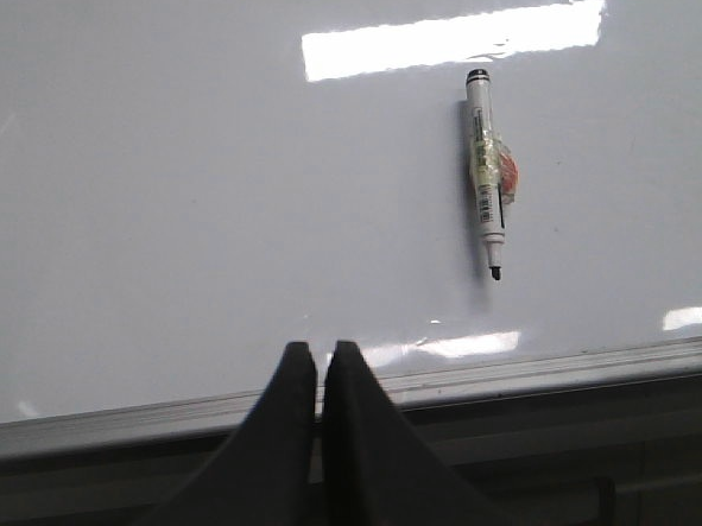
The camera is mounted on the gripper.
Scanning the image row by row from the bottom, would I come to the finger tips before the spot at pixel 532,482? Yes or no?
no
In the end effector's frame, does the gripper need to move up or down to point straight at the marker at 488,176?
down
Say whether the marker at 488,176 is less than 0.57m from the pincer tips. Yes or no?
yes
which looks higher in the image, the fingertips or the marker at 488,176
the marker at 488,176
